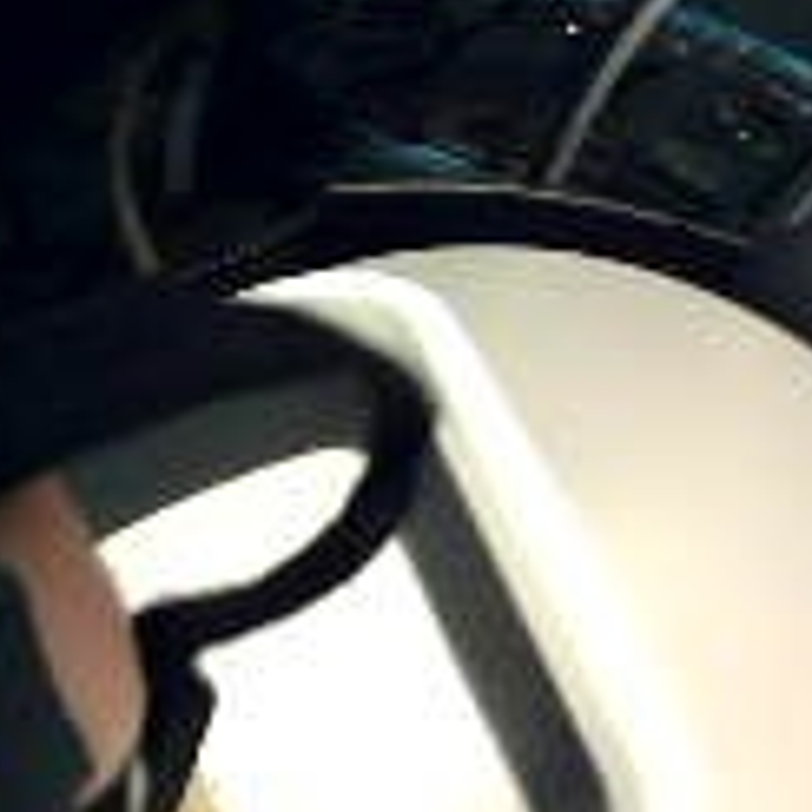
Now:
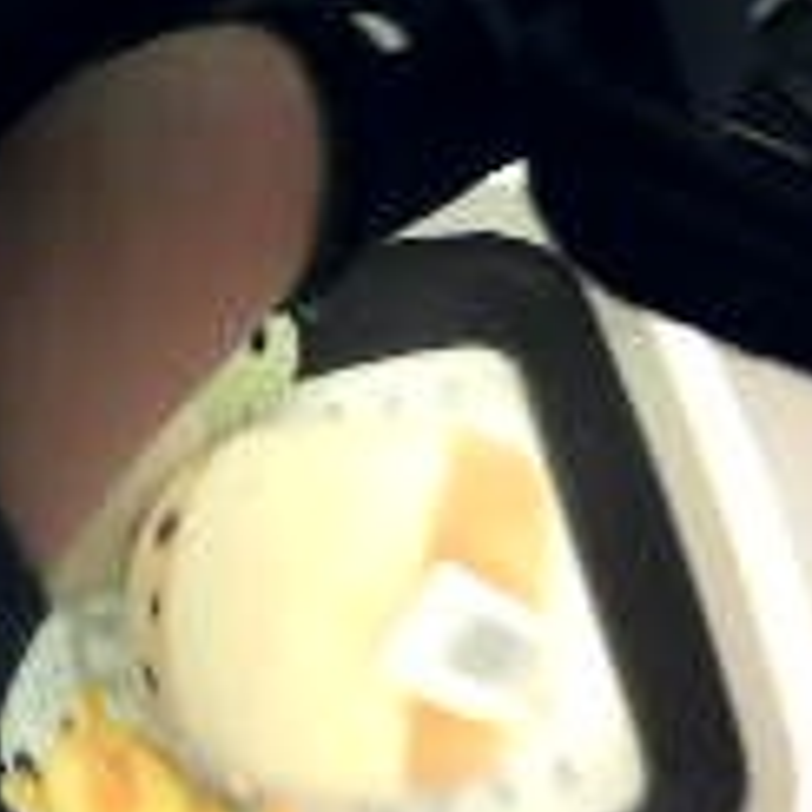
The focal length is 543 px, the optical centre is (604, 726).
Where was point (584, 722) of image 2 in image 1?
[482, 780]
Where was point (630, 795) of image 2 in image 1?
out of view
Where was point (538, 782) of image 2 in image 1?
out of view
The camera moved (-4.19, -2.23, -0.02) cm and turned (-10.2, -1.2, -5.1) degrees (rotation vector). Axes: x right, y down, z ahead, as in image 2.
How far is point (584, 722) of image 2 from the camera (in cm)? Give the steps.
Match in image 1: (482, 780)
Lens distortion: small
Without the rotation = (482, 780) rotated by (10.2, 1.2, 5.1) degrees = (494, 673)
Parallax in x = 494 - 584 = -90 px
Pixels from centre = 494 - 604 = -110 px
Depth = (focal length * move right - pixels from centre * move ahead) / parallax = (543 * (-4.19) - (-110) * (-0.02)) / (-90) = (-2275.17 - 2.2) / (-90) = -2277.37 / (-90) = 25.3 cm
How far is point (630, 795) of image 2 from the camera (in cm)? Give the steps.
Match in image 1: out of view, so can't triangulate
Depth ~ 24.9 cm
